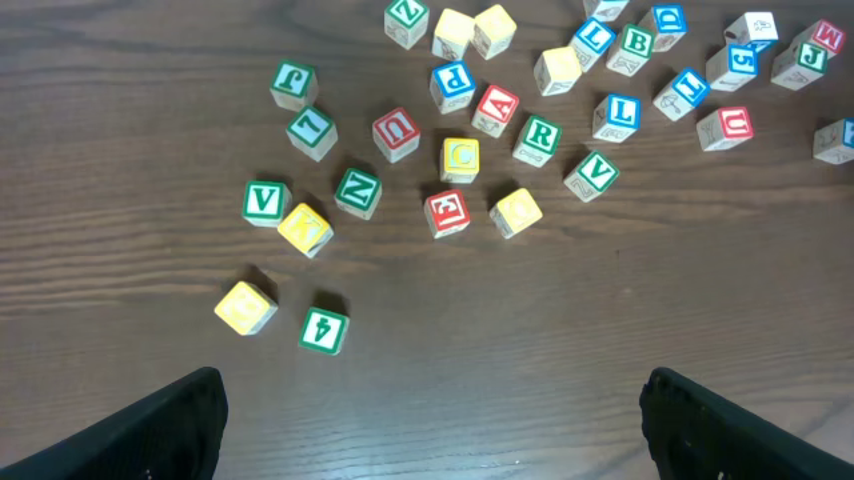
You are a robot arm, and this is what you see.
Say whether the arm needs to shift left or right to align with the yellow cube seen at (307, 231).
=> Left.
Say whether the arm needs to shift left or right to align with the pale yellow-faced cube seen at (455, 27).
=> Right.
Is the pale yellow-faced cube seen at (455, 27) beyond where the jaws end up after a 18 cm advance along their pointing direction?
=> Yes.
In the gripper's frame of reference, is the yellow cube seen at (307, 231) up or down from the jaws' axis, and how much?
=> 71 mm down.
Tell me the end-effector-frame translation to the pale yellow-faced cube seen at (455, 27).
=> 22 mm right; 73 mm up; 362 mm forward.
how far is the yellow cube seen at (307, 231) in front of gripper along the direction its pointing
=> 238 mm.
